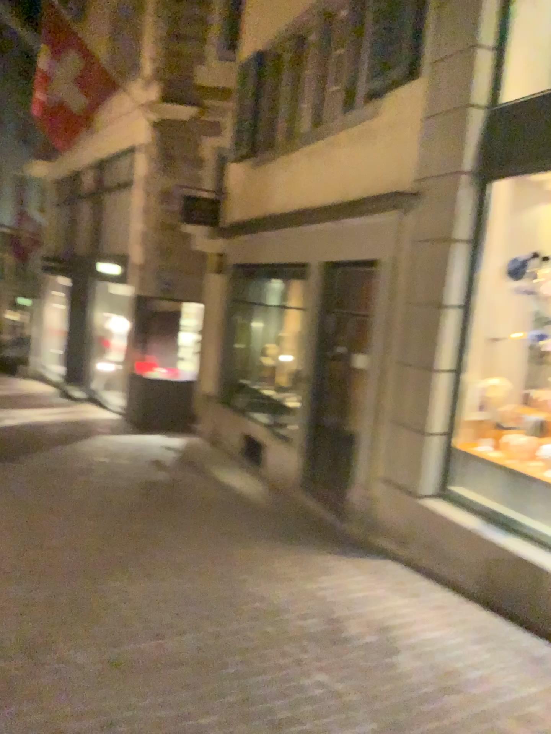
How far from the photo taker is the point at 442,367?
179 inches

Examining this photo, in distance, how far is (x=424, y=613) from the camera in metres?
3.77

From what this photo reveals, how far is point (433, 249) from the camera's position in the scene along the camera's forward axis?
461cm

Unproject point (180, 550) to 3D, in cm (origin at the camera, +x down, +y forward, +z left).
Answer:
(142, 460, 70)

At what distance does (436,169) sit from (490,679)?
3.36 meters

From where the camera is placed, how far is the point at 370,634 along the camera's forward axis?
347 centimetres

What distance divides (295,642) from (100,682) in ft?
3.39

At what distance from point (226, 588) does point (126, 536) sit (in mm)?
1209

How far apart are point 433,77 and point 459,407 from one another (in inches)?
96.8

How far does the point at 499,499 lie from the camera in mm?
4320

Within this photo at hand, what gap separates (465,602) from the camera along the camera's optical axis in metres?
3.98

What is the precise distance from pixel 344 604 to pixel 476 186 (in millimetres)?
2977

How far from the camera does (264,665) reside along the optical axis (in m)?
3.09

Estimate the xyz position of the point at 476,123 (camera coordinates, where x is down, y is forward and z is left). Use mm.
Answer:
(-1657, 4348, -1419)

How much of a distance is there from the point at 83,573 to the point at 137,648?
110 cm

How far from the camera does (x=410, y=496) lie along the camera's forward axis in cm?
470

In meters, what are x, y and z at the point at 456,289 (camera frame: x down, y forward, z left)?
(-0.50, 4.45, -1.31)

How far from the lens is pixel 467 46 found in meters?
4.38
